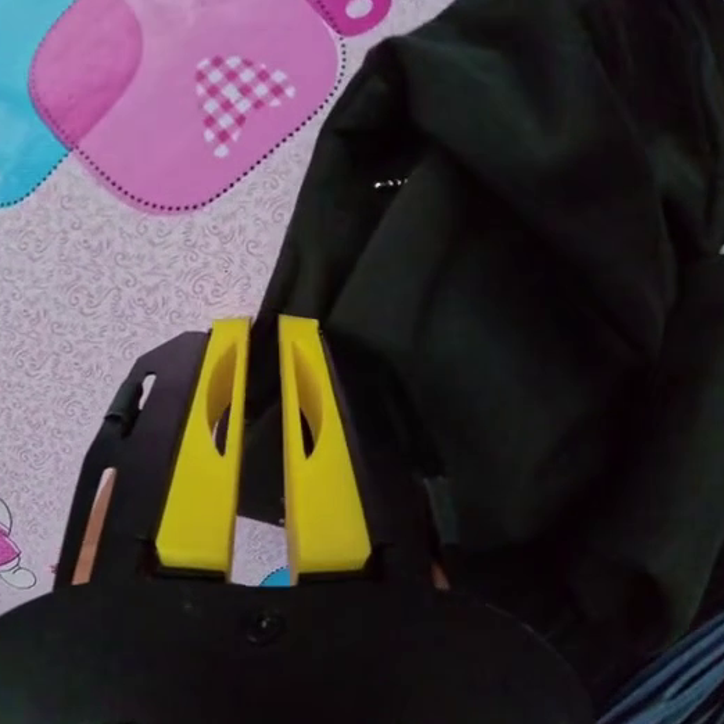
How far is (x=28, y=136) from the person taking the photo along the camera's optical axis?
0.114 m

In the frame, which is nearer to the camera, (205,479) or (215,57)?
(205,479)

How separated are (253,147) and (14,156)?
118 millimetres

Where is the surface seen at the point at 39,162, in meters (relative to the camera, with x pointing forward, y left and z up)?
(0.121, 0.143, 0.092)

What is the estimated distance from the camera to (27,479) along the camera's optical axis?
0.171 m

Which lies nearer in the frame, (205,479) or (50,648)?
(50,648)

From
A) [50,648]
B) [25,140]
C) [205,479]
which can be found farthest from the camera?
[25,140]

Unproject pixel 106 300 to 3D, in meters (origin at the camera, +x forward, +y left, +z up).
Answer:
(0.155, 0.120, 0.028)

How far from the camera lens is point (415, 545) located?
0.071 meters

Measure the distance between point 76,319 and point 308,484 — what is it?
0.154 m

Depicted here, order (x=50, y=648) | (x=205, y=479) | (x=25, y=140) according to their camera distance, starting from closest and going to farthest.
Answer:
(x=50, y=648) → (x=205, y=479) → (x=25, y=140)

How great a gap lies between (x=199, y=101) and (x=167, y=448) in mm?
152

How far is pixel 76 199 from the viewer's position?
13.4 cm

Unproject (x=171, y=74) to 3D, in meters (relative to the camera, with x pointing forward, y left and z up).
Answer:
(0.129, 0.077, 0.129)

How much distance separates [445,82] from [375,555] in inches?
5.84

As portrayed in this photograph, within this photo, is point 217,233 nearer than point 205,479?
No

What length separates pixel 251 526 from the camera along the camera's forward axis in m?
0.229

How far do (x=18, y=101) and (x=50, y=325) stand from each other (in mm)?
115

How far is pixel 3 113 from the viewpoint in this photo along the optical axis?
4.12 inches

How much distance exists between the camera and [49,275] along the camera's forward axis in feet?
0.463

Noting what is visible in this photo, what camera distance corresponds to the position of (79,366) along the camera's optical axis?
0.528 ft

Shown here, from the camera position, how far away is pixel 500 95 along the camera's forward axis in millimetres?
118

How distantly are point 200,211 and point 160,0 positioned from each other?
0.108 m
